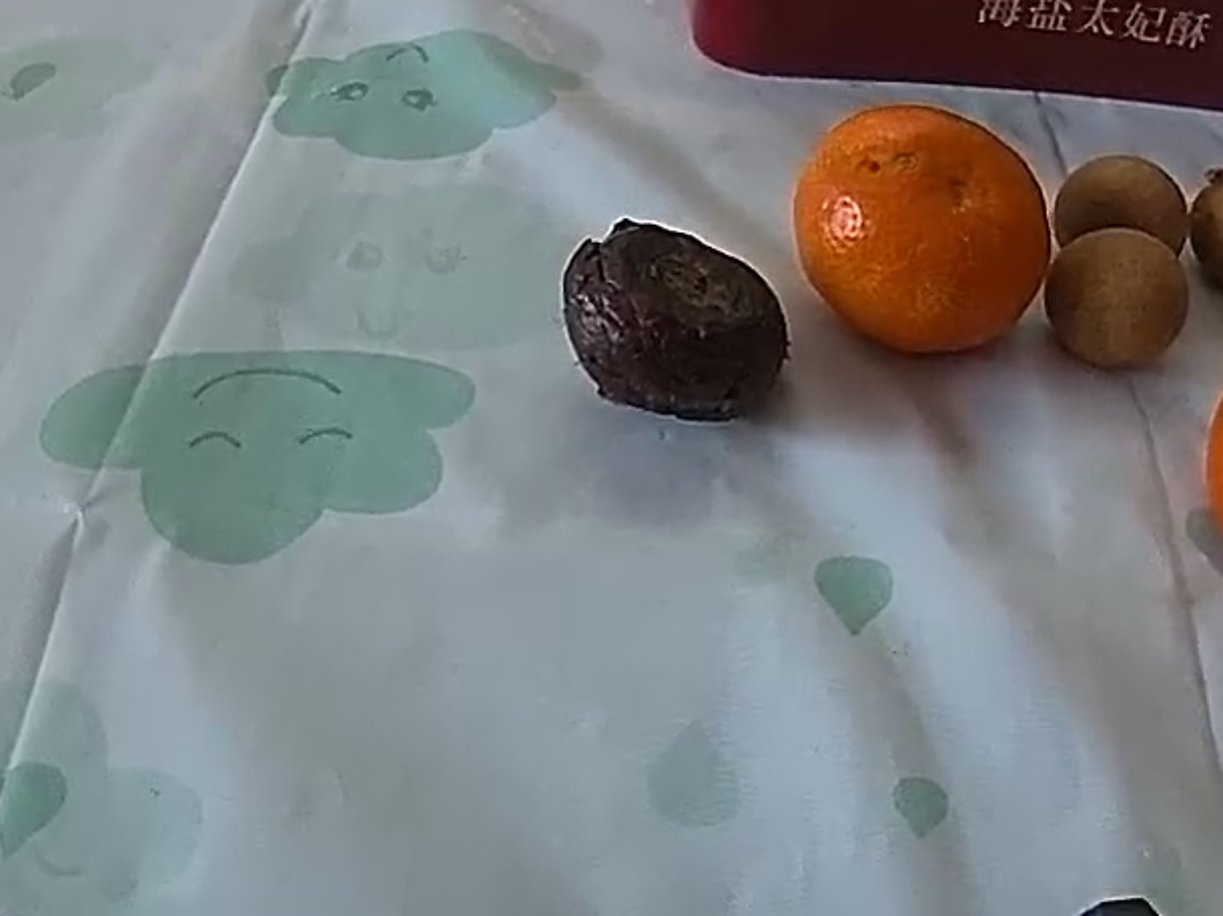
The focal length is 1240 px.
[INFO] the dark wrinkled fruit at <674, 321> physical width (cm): 3.5
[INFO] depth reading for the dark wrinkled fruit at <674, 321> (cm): 17.4
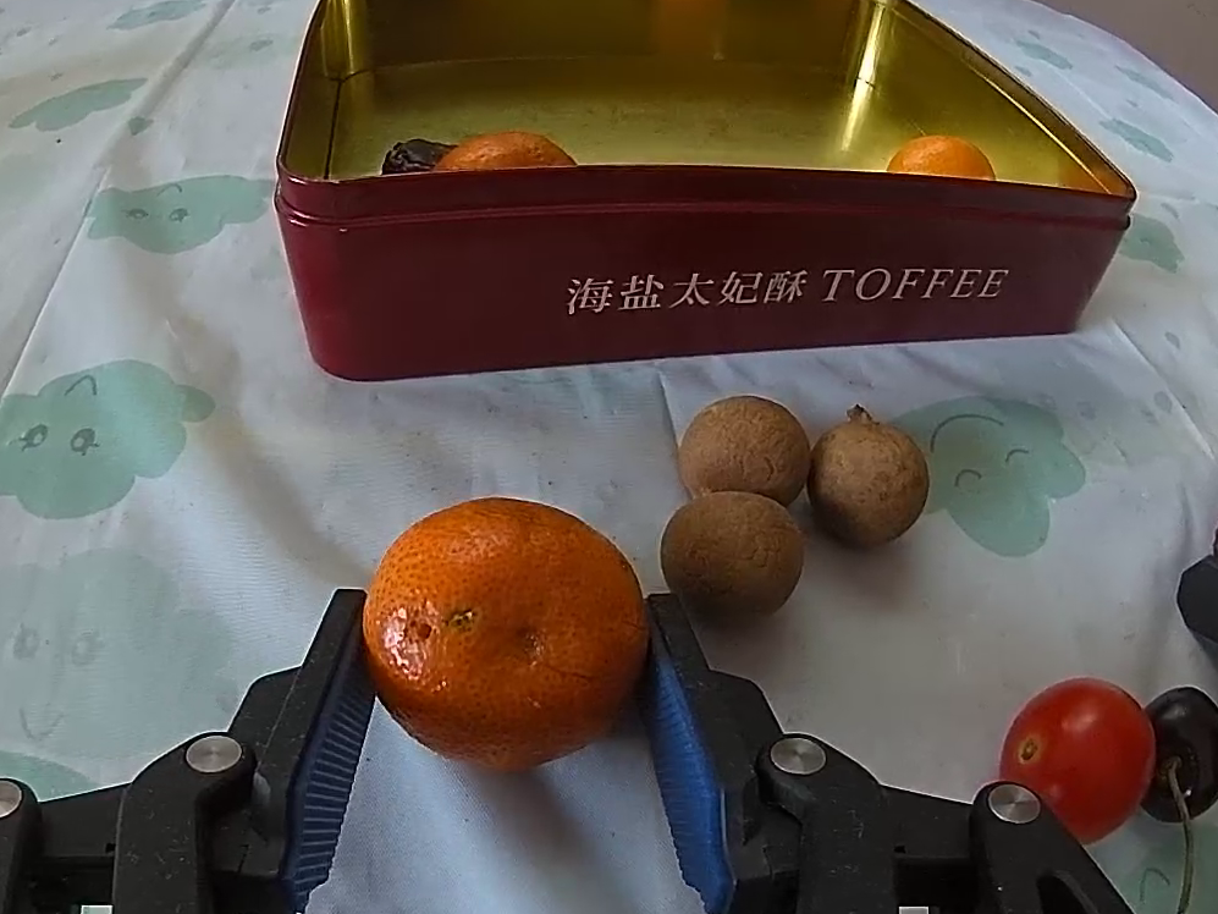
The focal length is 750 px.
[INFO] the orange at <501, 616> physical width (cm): 3.9
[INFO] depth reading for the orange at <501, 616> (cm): 9.5
